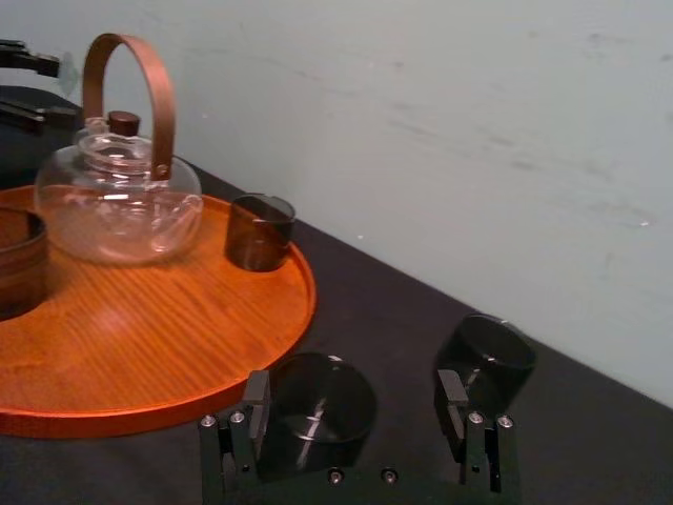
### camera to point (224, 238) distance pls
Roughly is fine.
Roughly 18 in from the viewpoint.

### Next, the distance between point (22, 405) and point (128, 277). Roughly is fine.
Straight line: 6 in.

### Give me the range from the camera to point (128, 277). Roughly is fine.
Its depth is about 14 in.

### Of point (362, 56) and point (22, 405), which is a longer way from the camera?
Point (362, 56), by depth.

